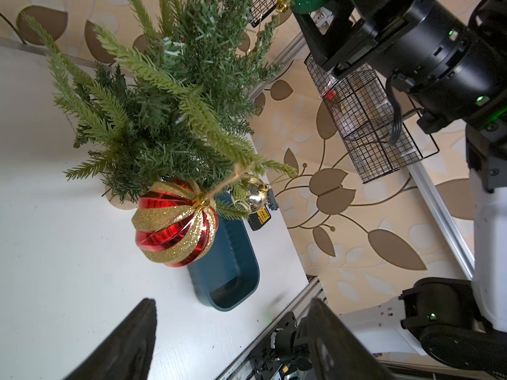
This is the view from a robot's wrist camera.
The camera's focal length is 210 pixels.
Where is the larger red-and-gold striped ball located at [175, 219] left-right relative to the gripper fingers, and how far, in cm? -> 4.4 left
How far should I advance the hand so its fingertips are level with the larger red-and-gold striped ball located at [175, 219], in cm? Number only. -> 7.4
